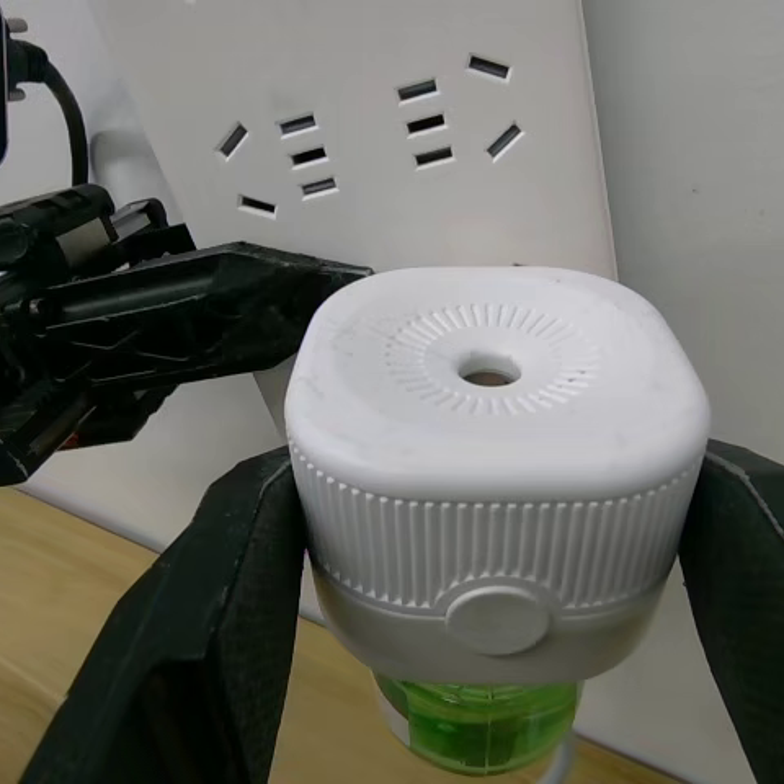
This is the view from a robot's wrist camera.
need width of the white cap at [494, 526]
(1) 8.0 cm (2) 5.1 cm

(2) 5.1 cm

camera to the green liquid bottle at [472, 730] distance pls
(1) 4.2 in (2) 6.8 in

(1) 4.2 in

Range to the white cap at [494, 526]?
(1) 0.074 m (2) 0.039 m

(1) 0.074 m

